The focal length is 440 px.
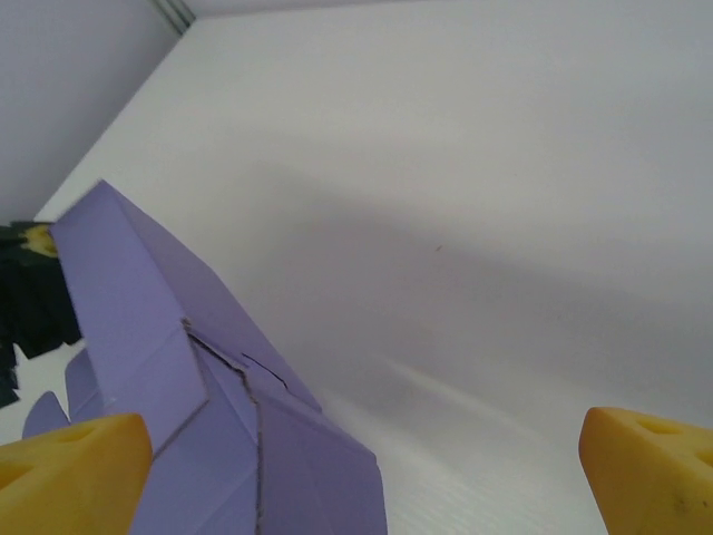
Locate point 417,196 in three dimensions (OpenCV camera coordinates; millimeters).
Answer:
(48, -58, 363)

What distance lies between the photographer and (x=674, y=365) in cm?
23.5

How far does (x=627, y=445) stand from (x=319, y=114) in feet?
1.468

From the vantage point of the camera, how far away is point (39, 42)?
0.602 meters

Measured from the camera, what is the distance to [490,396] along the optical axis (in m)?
0.265

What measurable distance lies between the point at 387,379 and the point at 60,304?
0.202m

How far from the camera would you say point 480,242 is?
0.318 metres

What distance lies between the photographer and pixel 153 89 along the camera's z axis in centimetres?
66.8

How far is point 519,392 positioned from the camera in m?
0.259

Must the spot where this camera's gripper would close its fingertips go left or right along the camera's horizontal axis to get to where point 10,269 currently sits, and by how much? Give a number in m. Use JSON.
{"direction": "left", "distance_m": 0.185}

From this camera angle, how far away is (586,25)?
1.249 ft

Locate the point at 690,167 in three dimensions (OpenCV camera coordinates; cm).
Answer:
(21.9, -6.5, 28.4)

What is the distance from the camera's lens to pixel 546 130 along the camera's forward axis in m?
0.343

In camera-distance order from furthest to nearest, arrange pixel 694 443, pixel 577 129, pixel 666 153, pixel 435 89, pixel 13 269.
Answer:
1. pixel 435 89
2. pixel 577 129
3. pixel 666 153
4. pixel 13 269
5. pixel 694 443

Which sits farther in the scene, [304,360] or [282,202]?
[282,202]

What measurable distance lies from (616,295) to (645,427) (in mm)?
212

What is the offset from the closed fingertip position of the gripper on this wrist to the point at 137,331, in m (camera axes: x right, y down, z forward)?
(-0.086, -0.011, 0.073)

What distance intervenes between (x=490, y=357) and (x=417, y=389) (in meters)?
0.052

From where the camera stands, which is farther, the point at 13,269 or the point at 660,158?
the point at 660,158

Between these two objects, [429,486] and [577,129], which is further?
[577,129]

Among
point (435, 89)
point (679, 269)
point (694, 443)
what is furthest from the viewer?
point (435, 89)

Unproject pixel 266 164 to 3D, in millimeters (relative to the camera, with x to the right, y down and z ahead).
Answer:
(-98, -109, 463)

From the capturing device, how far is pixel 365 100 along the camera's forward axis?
1.474ft

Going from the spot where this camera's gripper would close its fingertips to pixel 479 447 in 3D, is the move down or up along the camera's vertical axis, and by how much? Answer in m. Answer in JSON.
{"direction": "down", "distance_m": 0.070}

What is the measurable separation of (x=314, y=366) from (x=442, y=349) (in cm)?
9.6

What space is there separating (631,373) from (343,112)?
351mm

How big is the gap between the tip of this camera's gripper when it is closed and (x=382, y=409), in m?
0.202
